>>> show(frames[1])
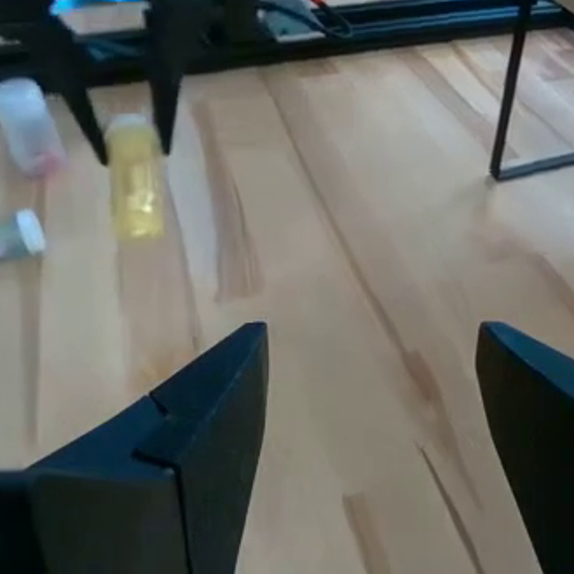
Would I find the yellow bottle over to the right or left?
left
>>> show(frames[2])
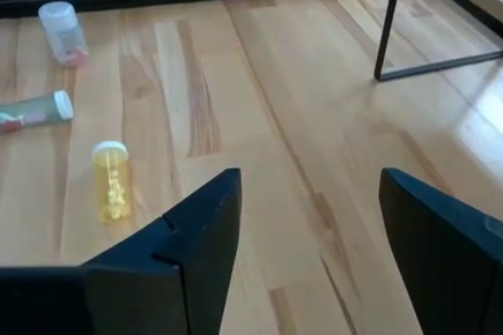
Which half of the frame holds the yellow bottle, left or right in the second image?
left
